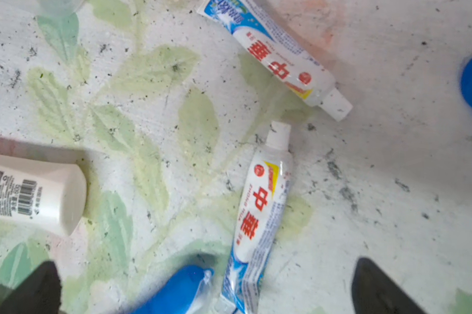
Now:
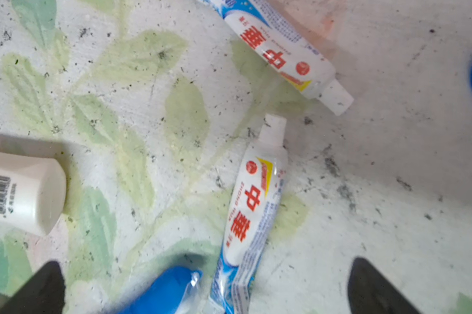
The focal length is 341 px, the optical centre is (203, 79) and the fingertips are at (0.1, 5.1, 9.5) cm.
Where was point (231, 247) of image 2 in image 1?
[241, 245]
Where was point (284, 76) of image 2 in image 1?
[288, 86]
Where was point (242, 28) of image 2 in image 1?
[249, 42]
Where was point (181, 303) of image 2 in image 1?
[194, 300]
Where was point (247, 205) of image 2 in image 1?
[255, 205]
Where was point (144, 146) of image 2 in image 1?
[159, 152]
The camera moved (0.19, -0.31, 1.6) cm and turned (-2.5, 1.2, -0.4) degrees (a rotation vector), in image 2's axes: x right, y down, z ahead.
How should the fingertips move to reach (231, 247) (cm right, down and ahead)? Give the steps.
Match in image 1: (241, 245)
Lens distortion: small
Corrected for the turn = (241, 245) rotated by (2.5, -1.2, 0.4) degrees = (232, 227)
Parallax in y = 227 - 247 = -20 px
Pixels from centre = 227 - 79 = 148 px
Depth = (focal length * move down - pixels from centre * move ahead) / parallax = (341 * (-0.31) - 148 * 1.6) / (-20) = (-105.71 - 236.8) / (-20) = -342.51 / (-20) = 17.1 cm
Right of the camera ~ 1.4 cm
Down from the camera ~ 7.9 cm
Offset = (right, down, depth) - fingertips = (1.4, 7.9, 17.1) - (0.1, 5.1, 9.5) = (1.3, 2.8, 7.6) cm
Between the fingers? no
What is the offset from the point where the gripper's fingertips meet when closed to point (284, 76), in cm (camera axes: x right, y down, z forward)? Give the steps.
Match in image 1: (288, 86)
Lens distortion: small
Corrected for the turn = (288, 86) rotated by (2.5, -1.2, 0.4) degrees = (280, 72)
Parallax in x = 280 - 284 = -4 px, too small to triangulate
Estimated depth ~ 16.3 cm
Right of the camera = (x - centre x) * depth / focal length = (284 - 203) * 16.3 / 341 = 3.9 cm
Down from the camera = (y - centre y) * depth / focal length = (76 - 79) * 16.3 / 341 = -0.1 cm
Offset = (right, down, depth) - fingertips = (3.9, -0.1, 16.3) - (0.1, 5.1, 9.5) = (3.8, -5.2, 6.8) cm
Between the fingers? no
